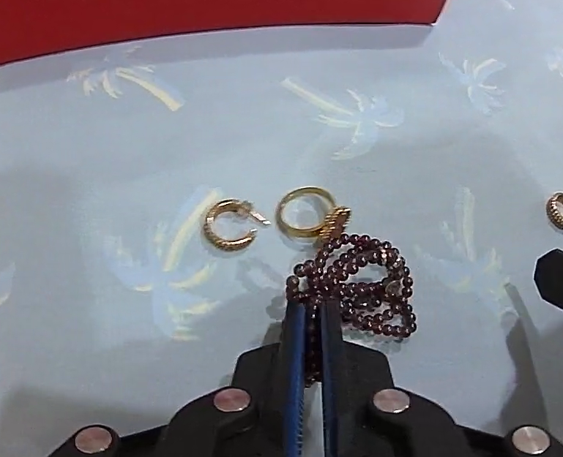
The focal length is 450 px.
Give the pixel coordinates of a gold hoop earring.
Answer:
(229,224)

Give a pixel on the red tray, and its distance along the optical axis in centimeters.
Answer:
(209,3), 18.1 centimeters

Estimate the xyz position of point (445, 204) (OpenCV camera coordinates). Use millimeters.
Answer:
(64, -9, 167)

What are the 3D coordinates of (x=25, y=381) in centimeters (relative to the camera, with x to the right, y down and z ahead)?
(-7.8, 4.8, 11.6)

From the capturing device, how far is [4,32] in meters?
0.158

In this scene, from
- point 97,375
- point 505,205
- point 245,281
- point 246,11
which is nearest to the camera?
point 97,375

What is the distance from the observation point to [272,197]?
158 millimetres

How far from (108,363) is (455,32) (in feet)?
0.781

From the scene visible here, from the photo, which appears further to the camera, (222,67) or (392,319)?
(222,67)

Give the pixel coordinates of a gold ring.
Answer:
(308, 213)

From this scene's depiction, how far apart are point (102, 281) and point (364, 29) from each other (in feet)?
0.572

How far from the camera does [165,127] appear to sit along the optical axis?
0.547ft

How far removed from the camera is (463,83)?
0.672ft

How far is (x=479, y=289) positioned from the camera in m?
0.151

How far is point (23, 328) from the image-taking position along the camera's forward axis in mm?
123

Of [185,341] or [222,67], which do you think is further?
[222,67]

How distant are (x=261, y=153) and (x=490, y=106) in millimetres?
120

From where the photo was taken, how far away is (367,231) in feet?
0.513

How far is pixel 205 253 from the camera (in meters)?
0.145

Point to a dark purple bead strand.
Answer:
[363,281]

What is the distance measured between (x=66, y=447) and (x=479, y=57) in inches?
9.84
